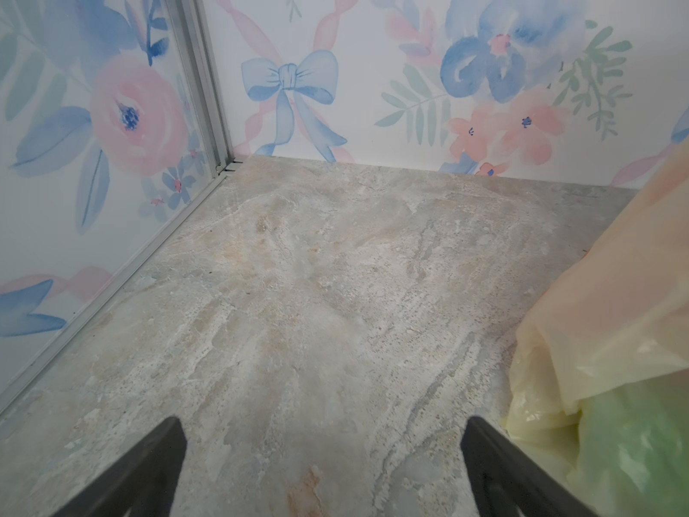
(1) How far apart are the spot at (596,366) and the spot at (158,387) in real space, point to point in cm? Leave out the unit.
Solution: 24.7
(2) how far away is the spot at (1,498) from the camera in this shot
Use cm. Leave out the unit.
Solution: 13.7
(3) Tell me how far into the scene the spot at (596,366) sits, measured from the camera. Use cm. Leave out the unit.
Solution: 13.9
